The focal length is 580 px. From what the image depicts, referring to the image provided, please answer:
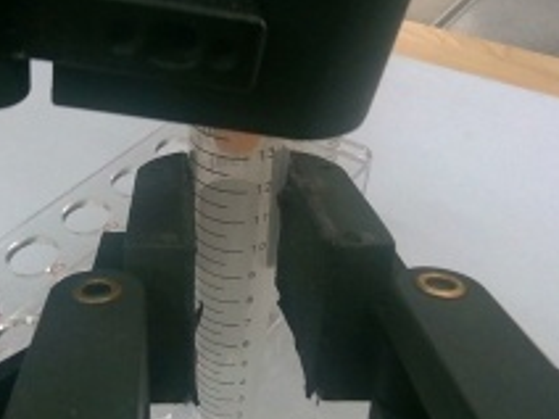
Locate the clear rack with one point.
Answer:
(32, 275)

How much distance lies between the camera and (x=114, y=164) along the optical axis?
215 millimetres

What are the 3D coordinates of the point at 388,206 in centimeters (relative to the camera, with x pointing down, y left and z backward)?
(-0.1, -5.5, -31.0)

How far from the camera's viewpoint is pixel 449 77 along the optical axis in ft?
1.355

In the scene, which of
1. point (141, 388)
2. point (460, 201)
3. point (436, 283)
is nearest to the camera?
point (141, 388)

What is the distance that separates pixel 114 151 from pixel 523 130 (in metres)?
0.246

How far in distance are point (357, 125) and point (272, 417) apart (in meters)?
0.178

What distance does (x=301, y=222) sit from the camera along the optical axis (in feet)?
0.331

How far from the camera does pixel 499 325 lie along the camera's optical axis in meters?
0.080

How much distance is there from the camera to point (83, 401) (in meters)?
0.061

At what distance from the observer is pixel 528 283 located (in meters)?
0.278

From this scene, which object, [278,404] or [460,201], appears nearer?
[278,404]

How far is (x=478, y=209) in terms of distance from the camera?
12.35 inches

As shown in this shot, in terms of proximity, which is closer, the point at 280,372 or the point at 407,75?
the point at 280,372

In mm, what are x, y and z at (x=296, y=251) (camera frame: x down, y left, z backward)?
(8, -3, -104)

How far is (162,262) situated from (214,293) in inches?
1.34

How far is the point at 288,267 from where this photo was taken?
0.109 meters

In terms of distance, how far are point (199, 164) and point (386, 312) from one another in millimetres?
42
